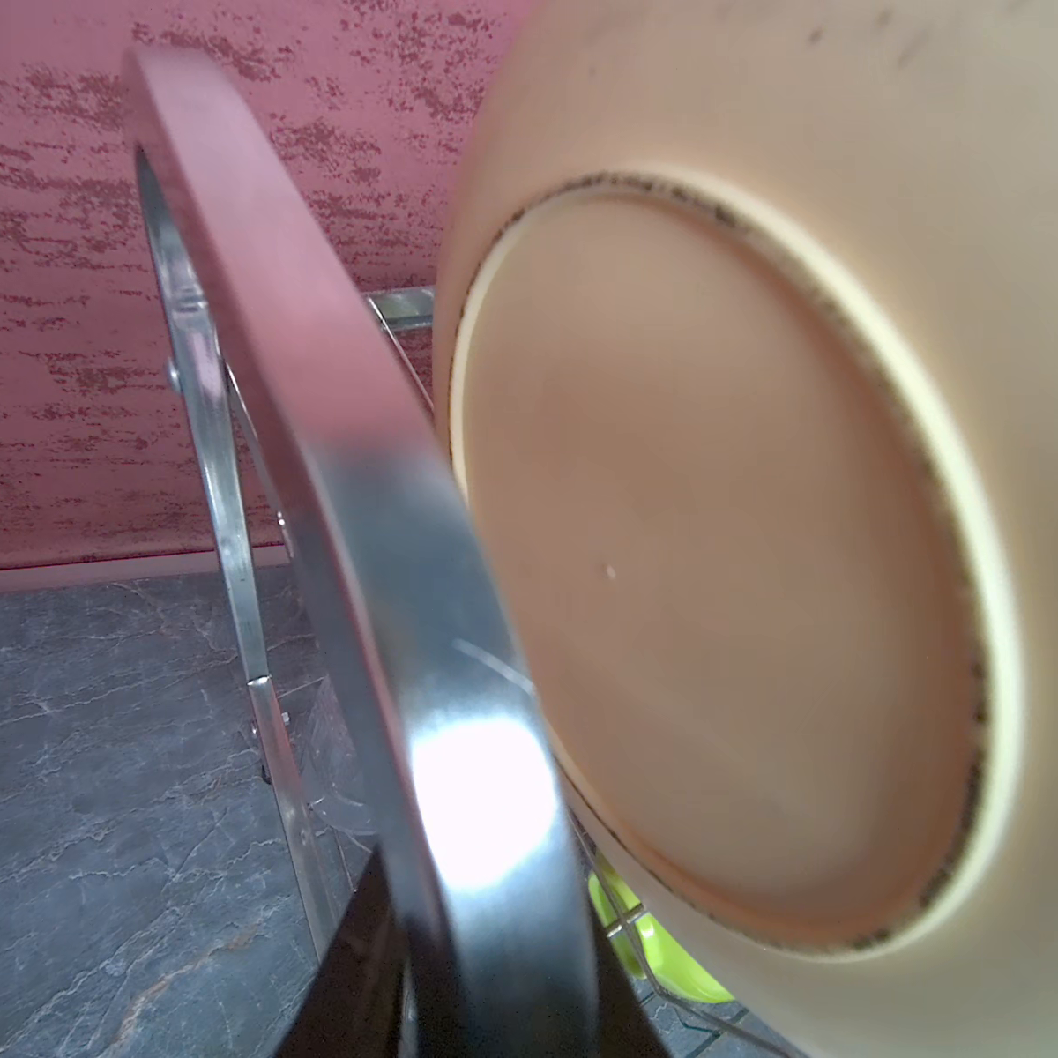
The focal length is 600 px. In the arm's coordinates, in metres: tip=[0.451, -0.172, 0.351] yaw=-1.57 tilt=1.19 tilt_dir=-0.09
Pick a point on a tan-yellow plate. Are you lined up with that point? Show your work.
Tan-yellow plate: at (877, 346)
Where the gripper would land if lowered vertically: (335, 1026)
Offset right in the image ≈ 0.021 m
Offset up in the image ≈ 0.022 m
Image right, in the arm's axes = (cos(yaw), sin(yaw)) = (cos(-1.57), sin(-1.57)) = (0.001, -1.000)
Image up, in the arm's axes = (-sin(yaw), cos(yaw)) = (1.000, 0.001)
Move = offset right · image right + offset up · image up = 0.021 · (0.001, -1.000) + 0.022 · (1.000, 0.001) = (0.022, -0.021) m
Target = tip + move = (0.451, -0.172) + (0.022, -0.021) = (0.473, -0.193) m
Length of the move = √(0.022² + (-0.021)²) = 0.030 m
Lined up (within 0.02 m)? 0.030 ≥ 0.02, so no
